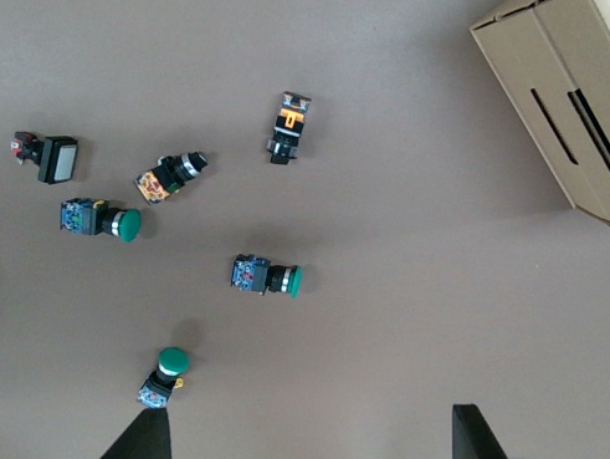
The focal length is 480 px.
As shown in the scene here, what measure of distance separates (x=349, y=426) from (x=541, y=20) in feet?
1.748

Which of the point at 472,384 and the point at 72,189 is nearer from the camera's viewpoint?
the point at 72,189

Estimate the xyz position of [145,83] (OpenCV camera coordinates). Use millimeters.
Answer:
(-170, -157, 535)

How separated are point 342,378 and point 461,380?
0.517 feet

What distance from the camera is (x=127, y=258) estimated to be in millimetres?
594

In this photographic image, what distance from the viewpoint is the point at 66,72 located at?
1.762 ft

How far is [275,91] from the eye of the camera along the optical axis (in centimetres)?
52.8

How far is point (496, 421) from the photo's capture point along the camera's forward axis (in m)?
0.631

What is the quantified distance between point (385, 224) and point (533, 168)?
18.1cm

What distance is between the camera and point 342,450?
2.158ft

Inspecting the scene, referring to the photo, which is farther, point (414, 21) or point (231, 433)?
point (231, 433)

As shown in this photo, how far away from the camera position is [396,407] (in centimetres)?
63.3

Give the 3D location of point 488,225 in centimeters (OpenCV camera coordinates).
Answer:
(21.8, -0.4, 55.5)

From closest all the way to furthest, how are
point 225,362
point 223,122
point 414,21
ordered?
1. point 414,21
2. point 223,122
3. point 225,362

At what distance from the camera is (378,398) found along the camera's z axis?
631 millimetres

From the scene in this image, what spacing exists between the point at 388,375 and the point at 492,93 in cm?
36.8

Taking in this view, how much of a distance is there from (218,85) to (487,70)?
291 mm

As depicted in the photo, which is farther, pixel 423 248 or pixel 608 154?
pixel 423 248

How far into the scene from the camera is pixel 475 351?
602mm

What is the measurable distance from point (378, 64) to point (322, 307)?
293 millimetres

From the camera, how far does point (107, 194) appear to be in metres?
0.573

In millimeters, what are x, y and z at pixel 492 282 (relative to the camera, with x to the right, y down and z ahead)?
(231, 66, 574)

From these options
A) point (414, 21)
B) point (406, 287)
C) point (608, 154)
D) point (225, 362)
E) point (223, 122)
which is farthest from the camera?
point (225, 362)
